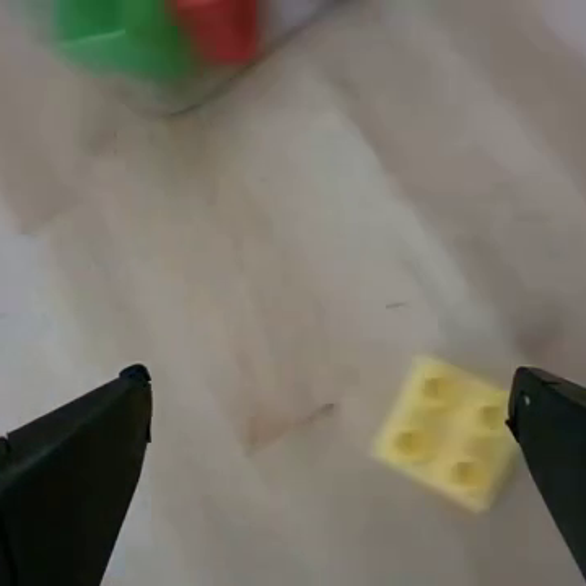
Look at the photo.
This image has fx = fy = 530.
Q1. Set the gripper width for the brick: how wide is it, in centimeters? Roughly is fine.
A1. The brick measures 4 cm across.

Q2. How far off is the brick from whoever took this picture, in centimeters? Roughly is fine.
A2. The distance between the lens and the brick is 15 cm.

